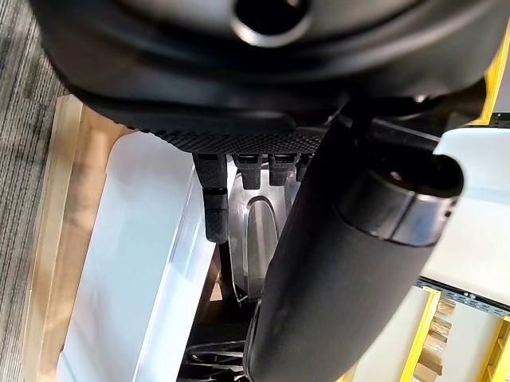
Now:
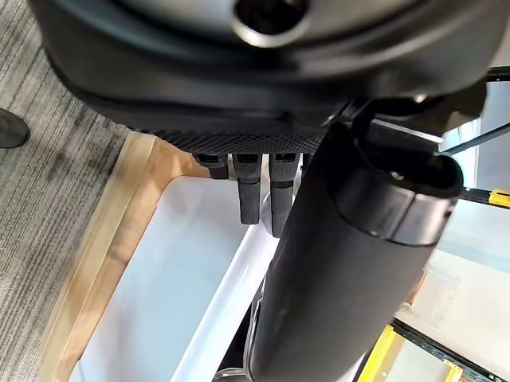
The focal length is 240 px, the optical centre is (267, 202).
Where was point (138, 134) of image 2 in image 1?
[67, 98]
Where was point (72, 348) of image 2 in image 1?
[51, 341]
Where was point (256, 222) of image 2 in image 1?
hidden
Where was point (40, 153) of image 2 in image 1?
out of view
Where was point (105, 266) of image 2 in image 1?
[64, 250]
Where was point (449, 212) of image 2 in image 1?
on the gripper
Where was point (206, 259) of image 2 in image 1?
[164, 205]
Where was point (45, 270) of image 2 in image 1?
[2, 270]
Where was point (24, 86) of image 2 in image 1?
out of view
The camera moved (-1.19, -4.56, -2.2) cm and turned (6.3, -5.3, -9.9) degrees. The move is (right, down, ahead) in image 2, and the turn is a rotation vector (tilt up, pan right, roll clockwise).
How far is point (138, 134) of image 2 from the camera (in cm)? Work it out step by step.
Same point in image 1: (67, 98)
Lens distortion: small
Without the rotation = (67, 98) rotated by (-6.3, 5.3, 9.9) degrees = (126, 106)
Parallax in y = 106 − 134 = -28 px
Pixels from centre = 106 − 202 = -96 px
Depth = (focal length × move down − pixels from centre × move ahead) / parallax = (240 × (-4.56) − (-96) × (-2.2)) / (-28) = (-1094.4 − 211.2) / (-28) = -1305.6 / (-28) = 46.6 cm
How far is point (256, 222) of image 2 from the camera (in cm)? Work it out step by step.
Same point in image 1: hidden, so can't triangulate
Depth ≈ 20.8 cm
